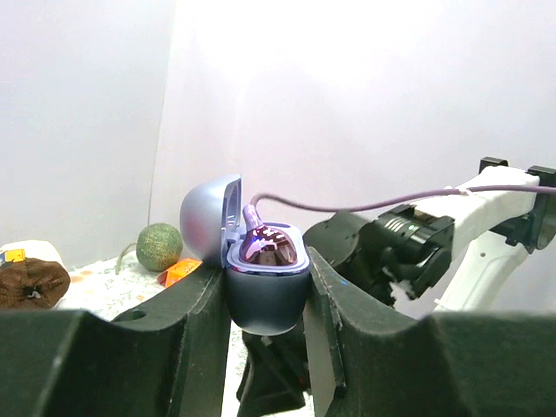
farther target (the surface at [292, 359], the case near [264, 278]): surface at [292, 359]
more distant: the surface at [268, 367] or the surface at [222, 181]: surface at [268, 367]
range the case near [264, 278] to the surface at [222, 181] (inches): 1.3
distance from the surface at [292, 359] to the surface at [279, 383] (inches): 1.7
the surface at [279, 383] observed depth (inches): 13.5
